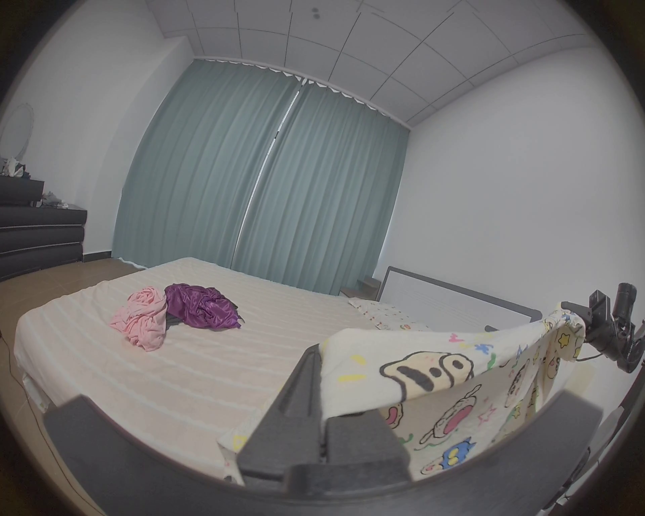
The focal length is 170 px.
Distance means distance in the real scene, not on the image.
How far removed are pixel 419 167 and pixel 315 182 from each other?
1240 mm

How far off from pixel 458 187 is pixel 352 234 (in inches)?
47.59

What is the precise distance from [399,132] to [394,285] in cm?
212.4

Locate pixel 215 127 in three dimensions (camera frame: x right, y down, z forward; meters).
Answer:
(-1.184, -1.461, 1.479)

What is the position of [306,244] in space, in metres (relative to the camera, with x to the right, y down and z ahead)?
(-0.159, -0.145, 1.905)

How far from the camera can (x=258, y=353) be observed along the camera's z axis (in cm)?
54.6

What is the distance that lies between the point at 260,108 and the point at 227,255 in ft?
5.695

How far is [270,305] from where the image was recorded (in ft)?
3.338

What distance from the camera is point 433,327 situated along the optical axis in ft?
3.573

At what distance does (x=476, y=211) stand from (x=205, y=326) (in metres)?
1.741

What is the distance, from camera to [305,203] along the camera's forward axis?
72.55 inches

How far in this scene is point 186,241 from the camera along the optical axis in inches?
62.33

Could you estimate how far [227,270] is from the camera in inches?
55.80

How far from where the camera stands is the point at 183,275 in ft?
3.080

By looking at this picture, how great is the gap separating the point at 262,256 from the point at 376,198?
1.512 m

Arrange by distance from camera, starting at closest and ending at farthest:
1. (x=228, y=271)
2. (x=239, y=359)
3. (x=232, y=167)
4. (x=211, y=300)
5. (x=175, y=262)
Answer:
(x=239, y=359)
(x=211, y=300)
(x=175, y=262)
(x=228, y=271)
(x=232, y=167)

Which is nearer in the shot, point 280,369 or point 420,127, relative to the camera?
point 280,369

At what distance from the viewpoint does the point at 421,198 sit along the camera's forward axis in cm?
163.8

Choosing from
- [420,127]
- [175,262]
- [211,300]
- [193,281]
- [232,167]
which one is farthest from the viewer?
[420,127]

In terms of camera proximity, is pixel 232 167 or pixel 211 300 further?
pixel 232 167

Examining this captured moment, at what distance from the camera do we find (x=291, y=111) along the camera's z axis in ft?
5.414

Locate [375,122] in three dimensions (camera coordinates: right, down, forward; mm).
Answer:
(725, -1816, 1909)

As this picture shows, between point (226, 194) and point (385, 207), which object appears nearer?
point (226, 194)
